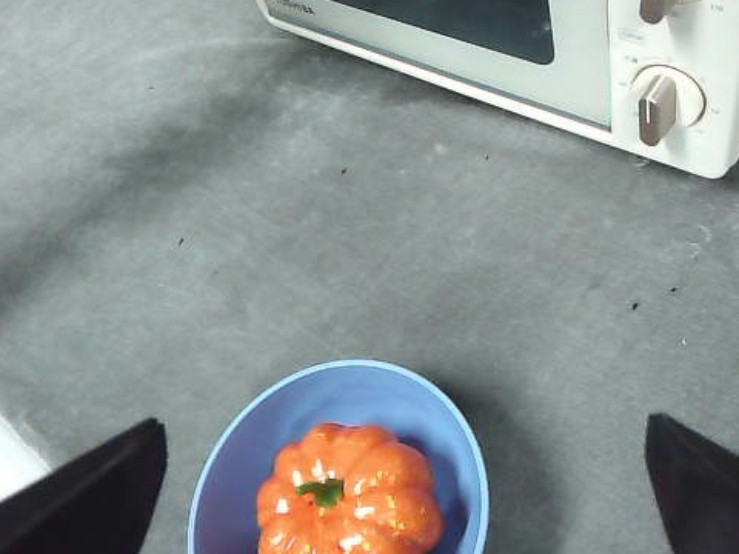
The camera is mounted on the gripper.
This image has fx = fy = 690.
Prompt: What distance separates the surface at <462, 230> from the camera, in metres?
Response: 0.421 metres

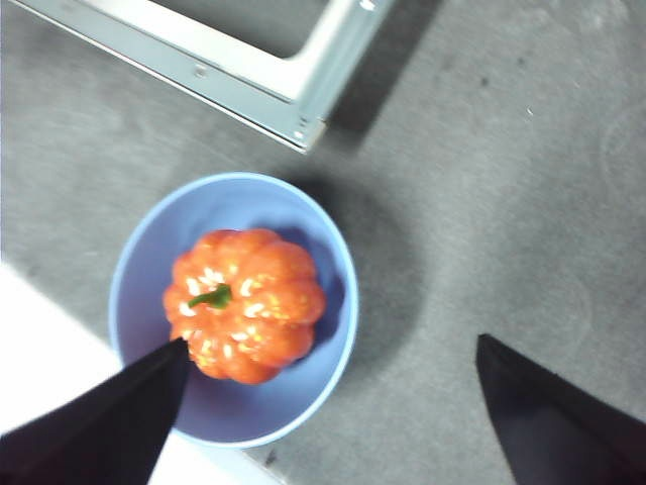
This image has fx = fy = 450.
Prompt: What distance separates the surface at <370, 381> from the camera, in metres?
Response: 0.255 metres

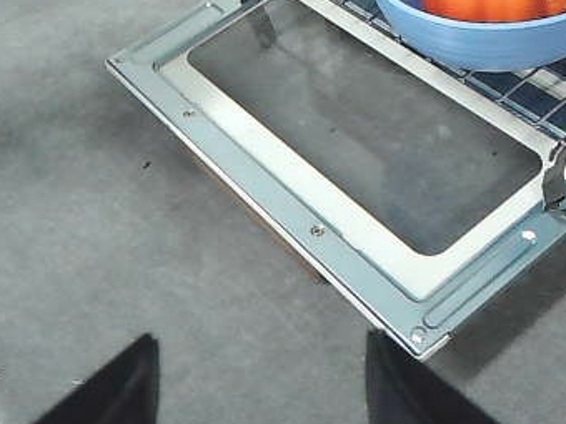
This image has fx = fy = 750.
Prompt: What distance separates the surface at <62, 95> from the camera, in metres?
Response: 0.538 metres

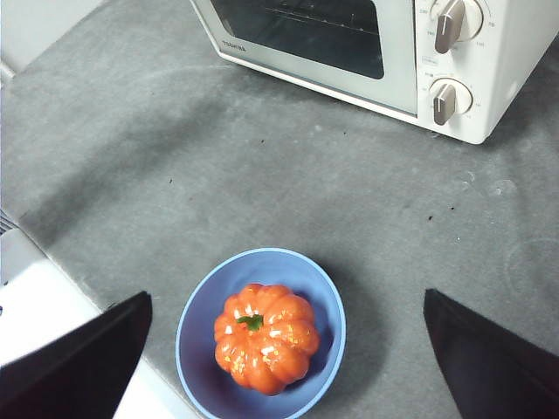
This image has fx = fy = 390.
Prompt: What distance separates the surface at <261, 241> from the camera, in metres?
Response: 0.402 metres

